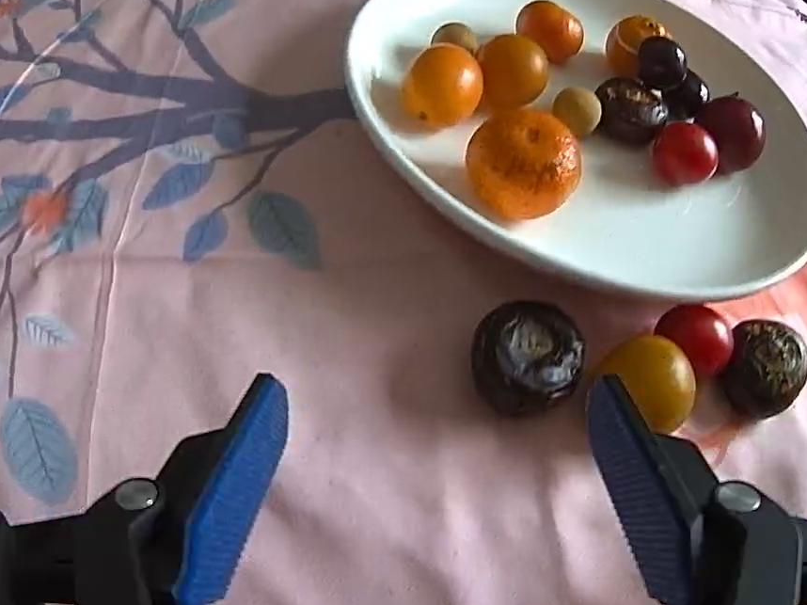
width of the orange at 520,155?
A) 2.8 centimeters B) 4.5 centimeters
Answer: B
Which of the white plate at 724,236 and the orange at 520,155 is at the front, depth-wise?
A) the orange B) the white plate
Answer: A
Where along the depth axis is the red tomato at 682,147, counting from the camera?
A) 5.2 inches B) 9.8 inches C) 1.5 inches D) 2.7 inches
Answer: B
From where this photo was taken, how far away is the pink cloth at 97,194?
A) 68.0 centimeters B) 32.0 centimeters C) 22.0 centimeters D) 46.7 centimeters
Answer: C
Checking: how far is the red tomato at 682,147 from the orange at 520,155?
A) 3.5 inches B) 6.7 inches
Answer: A
